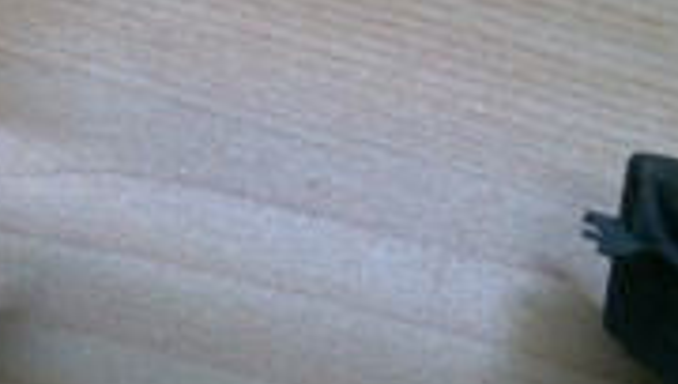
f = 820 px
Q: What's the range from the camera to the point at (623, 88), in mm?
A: Around 131 millimeters.
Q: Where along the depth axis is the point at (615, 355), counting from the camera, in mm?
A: I'd estimate 113 millimeters.
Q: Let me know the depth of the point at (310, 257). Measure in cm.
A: 11.2 centimeters, roughly.
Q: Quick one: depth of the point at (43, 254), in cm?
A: I'd say 10.6 centimeters.
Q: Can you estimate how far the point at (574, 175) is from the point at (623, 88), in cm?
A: About 1.8 centimeters apart.
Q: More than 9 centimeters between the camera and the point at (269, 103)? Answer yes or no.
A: yes
